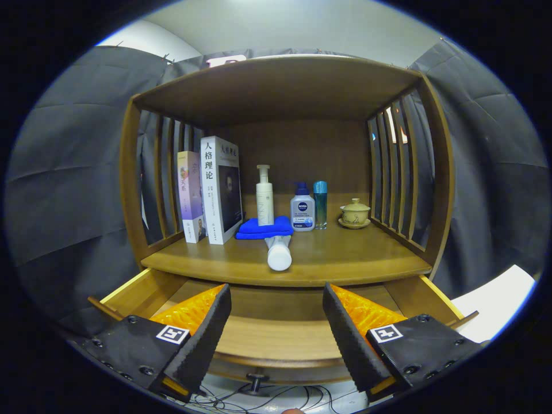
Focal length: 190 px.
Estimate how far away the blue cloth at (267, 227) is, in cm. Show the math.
Actual span ≈ 12.3 cm
Endpoints: (238, 230), (290, 225)
Span in pixels = √((290 - 238)² + (230 - 225)²) = 52 px
Distance from the camera = focal length × actual span / span in pixels = 190 × 12.3 / 52 = 44.9 cm
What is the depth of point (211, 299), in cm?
11.7
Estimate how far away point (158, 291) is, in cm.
29.9
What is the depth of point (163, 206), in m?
0.373
